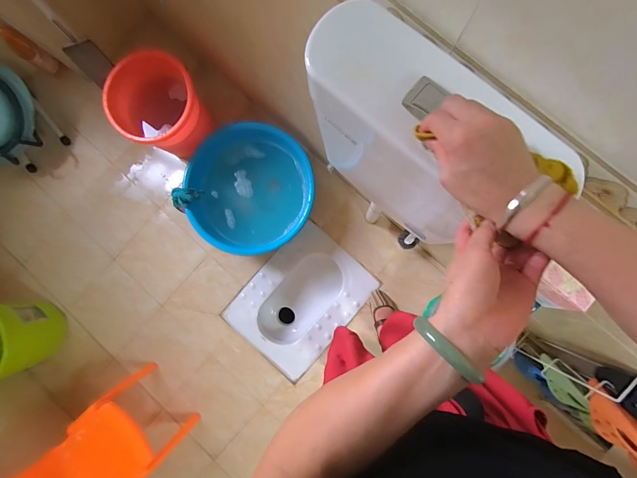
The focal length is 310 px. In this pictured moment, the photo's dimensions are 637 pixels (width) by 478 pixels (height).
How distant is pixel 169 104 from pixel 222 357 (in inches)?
41.61

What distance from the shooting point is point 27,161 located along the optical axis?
1.391 m

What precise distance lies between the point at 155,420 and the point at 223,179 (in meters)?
1.012

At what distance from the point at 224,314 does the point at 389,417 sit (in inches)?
46.10

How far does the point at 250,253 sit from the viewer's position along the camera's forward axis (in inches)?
46.92

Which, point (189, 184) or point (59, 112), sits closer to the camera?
point (189, 184)

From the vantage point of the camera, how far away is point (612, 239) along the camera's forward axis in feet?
0.775

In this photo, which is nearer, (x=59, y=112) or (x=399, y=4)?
(x=399, y=4)

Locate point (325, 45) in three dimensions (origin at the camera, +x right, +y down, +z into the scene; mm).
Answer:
(8, -229, 368)

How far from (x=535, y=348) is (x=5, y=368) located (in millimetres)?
1844

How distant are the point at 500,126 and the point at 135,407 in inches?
58.86

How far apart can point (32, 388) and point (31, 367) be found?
7.7 cm

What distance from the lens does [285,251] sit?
1315 mm

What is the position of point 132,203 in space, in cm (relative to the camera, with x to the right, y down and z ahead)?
(-83.1, -16.0, 139.0)

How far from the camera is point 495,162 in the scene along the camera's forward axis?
26.3 cm

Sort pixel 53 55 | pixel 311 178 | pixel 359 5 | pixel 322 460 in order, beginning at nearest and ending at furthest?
pixel 322 460, pixel 359 5, pixel 311 178, pixel 53 55

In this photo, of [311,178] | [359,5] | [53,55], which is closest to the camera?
[359,5]

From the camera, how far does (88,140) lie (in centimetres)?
143.5

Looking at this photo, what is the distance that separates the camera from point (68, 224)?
137.0cm

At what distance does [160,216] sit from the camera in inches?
52.73

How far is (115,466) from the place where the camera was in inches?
40.97

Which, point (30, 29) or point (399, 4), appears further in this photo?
point (30, 29)

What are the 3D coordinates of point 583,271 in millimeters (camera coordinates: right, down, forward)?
(209, 25, 245)
